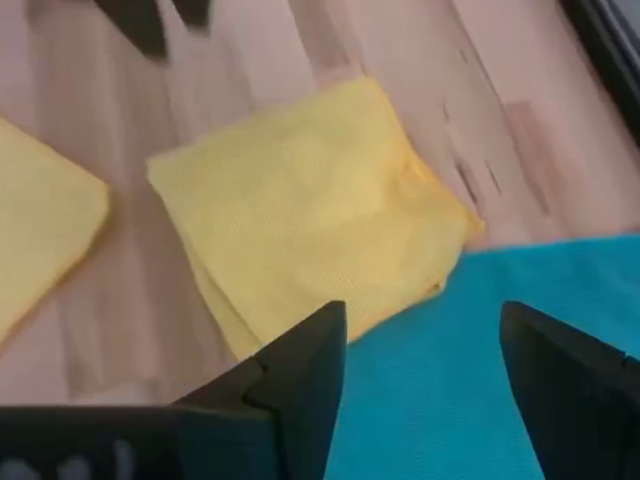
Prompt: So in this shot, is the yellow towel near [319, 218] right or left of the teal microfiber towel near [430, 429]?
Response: left

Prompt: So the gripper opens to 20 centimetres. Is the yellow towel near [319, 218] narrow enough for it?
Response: yes

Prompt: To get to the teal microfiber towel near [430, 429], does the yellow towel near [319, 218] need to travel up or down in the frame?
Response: down

